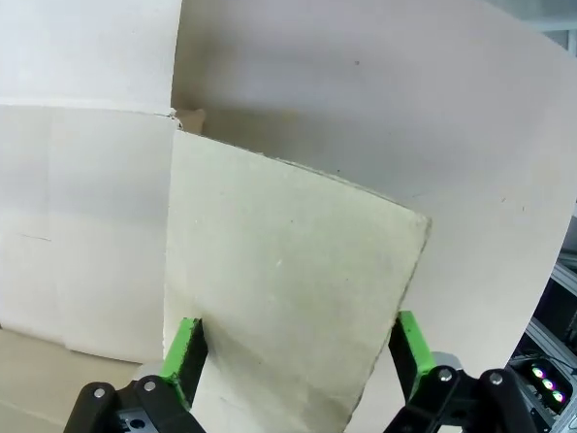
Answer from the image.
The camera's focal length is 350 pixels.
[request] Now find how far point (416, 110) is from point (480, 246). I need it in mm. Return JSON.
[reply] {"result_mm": 151}
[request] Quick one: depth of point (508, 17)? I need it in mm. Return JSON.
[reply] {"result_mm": 240}
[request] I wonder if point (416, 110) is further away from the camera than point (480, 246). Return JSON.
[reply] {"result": false}
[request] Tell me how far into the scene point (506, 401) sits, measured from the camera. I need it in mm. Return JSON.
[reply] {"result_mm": 76}
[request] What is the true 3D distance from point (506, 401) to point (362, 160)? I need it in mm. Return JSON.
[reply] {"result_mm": 218}
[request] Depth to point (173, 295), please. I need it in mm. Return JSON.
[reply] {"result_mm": 151}
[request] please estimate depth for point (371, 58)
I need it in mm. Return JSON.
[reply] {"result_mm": 246}
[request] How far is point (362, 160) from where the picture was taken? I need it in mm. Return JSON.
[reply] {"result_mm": 272}
